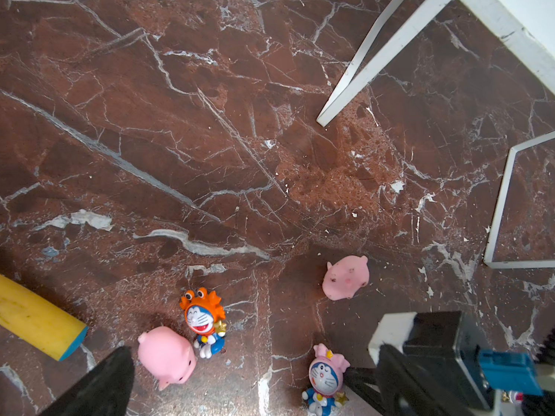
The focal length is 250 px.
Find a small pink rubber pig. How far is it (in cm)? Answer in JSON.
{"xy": [165, 353], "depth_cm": 18.7}
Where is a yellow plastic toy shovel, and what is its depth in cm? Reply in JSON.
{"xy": [44, 325], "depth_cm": 17.0}
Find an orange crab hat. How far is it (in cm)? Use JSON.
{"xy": [202, 300], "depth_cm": 20.3}
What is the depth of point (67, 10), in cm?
24.1
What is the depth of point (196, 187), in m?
0.24
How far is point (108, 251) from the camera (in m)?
0.21
